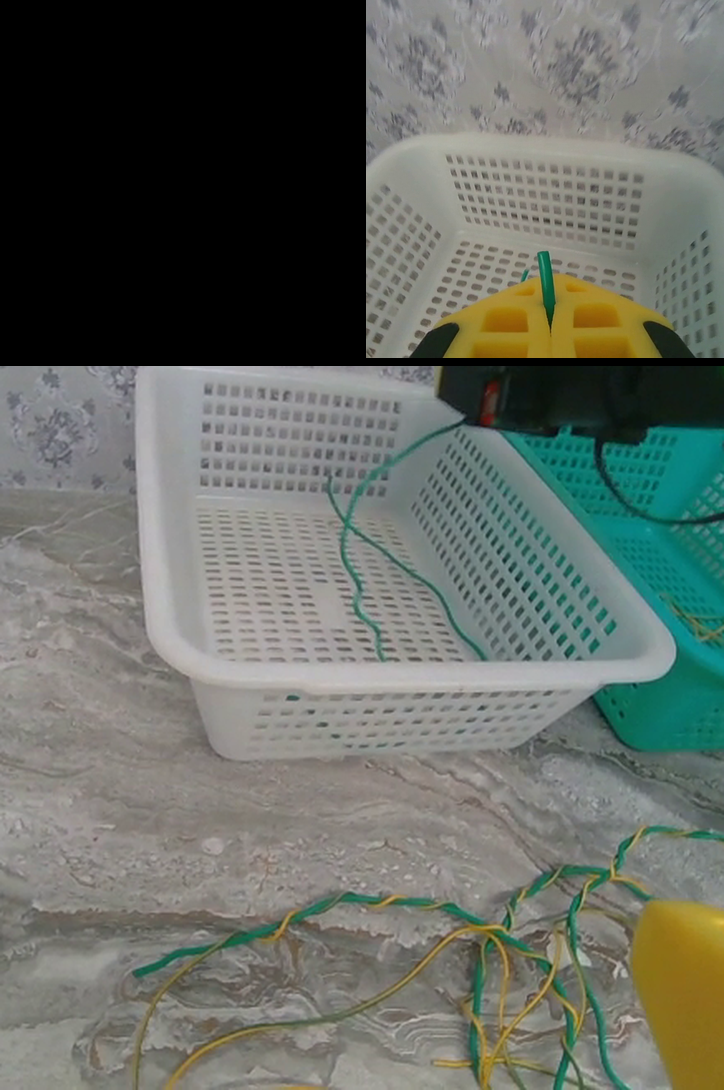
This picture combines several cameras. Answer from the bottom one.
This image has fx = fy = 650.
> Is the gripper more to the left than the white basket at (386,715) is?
Yes
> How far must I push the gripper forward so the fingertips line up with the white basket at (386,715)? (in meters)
The white basket at (386,715) is 0.218 m ahead.
